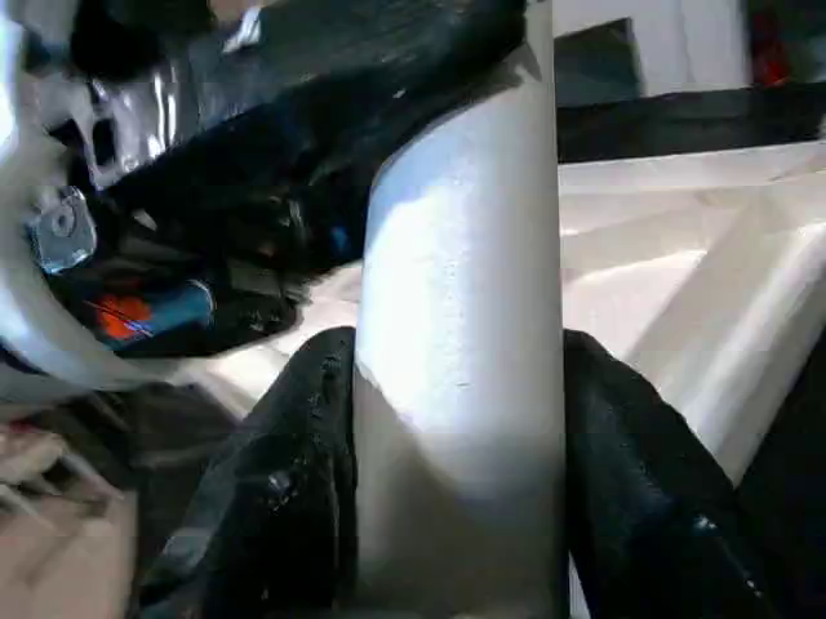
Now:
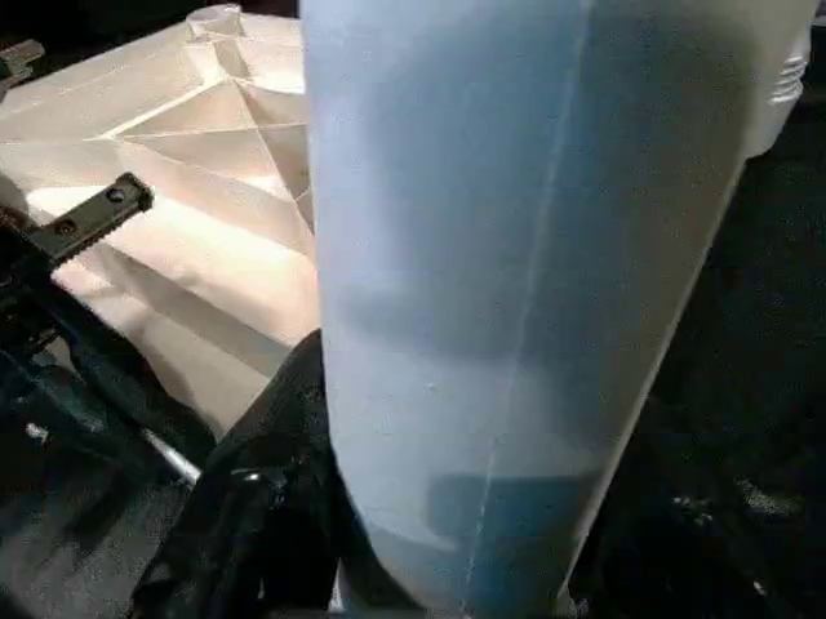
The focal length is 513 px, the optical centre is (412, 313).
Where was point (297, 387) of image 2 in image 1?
on the gripper
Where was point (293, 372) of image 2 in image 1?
on the gripper
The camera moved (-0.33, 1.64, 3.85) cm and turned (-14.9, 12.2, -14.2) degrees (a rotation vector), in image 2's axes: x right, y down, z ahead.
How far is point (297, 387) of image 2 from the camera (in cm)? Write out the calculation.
Match in image 1: it moves with the camera, so can't triangulate
Estimated depth ~ 7.7 cm
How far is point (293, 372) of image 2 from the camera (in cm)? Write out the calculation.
Match in image 1: it moves with the camera, so can't triangulate
Estimated depth ~ 7.9 cm
